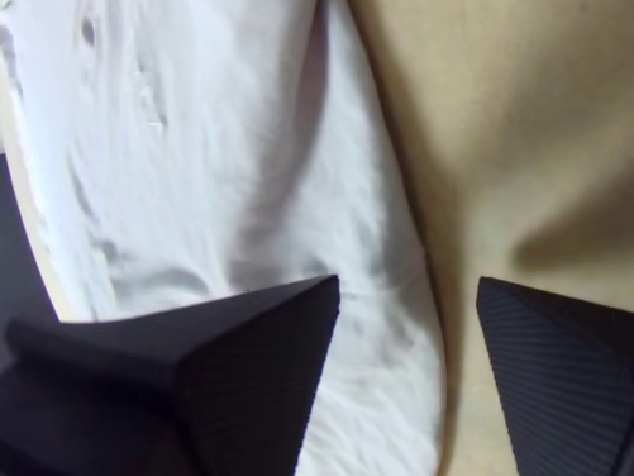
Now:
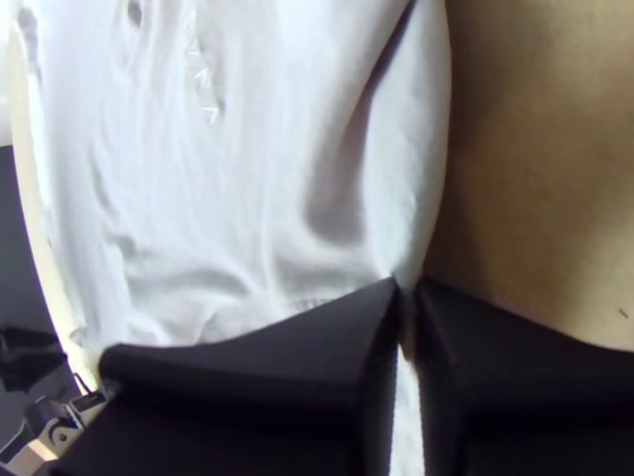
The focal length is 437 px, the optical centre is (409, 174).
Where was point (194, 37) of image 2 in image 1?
[135, 57]
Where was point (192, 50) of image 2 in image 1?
[135, 69]
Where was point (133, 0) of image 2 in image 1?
[86, 20]
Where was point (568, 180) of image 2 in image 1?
[454, 183]
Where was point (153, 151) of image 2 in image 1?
[118, 162]
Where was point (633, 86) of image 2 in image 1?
[510, 86]
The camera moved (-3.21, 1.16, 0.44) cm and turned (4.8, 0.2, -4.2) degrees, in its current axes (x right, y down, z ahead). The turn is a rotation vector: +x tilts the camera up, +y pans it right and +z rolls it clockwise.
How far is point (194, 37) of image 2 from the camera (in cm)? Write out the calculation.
Same point in image 1: (135, 57)
Lens distortion: too large to triangulate
Depth ≈ 18.4 cm
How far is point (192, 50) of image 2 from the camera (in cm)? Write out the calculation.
Same point in image 1: (135, 69)
Lens distortion: too large to triangulate
Depth ≈ 18.6 cm
